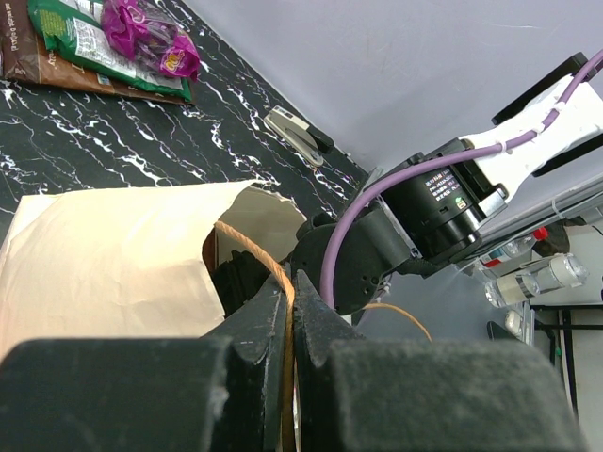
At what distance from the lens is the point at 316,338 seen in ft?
0.259

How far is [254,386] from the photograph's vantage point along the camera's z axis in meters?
0.046

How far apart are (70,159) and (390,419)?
0.589 metres

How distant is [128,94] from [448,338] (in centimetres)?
75.4

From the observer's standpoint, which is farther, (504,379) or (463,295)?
(463,295)

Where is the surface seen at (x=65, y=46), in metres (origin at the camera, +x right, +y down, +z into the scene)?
(-0.330, -0.262, 0.525)

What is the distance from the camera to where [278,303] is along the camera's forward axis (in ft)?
0.340

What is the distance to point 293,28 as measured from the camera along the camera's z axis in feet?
2.549

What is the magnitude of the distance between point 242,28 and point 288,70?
5.42 inches

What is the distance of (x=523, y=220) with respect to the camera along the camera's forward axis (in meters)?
0.785

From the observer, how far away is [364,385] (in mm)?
31

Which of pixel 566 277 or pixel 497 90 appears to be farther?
pixel 566 277

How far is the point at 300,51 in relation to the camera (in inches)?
31.49

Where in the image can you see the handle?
(250,247)

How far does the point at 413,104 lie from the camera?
761 millimetres

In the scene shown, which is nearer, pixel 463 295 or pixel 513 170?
pixel 513 170

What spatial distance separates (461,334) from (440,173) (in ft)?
2.060

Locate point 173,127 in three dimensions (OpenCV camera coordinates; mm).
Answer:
(-208, -174, 632)
